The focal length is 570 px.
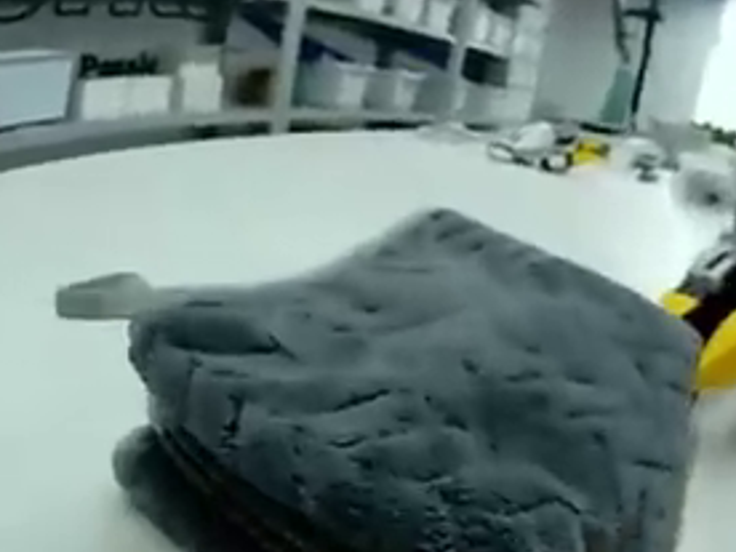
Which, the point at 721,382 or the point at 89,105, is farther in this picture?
the point at 89,105

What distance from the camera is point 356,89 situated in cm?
320.4

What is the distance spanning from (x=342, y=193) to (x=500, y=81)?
459.8cm

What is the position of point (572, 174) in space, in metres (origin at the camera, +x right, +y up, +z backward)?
(0.423, 0.223, -1.140)

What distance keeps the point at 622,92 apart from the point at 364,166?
62.63 inches

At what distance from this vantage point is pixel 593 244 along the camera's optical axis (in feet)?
1.89

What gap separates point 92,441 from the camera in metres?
0.21

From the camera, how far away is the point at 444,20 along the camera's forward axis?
11.340 feet

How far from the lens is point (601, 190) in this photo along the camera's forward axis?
38.45 inches

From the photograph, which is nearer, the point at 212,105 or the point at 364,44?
the point at 212,105

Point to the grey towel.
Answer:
(444, 406)

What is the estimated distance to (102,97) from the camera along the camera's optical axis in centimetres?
217.9

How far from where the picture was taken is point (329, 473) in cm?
12.6

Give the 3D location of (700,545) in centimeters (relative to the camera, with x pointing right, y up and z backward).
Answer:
(11.4, -9.7, -16.0)

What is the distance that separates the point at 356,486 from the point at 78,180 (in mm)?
734

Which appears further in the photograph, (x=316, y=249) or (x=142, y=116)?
(x=142, y=116)

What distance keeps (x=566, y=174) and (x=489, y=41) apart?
330.2cm

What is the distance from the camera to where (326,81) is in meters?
3.15
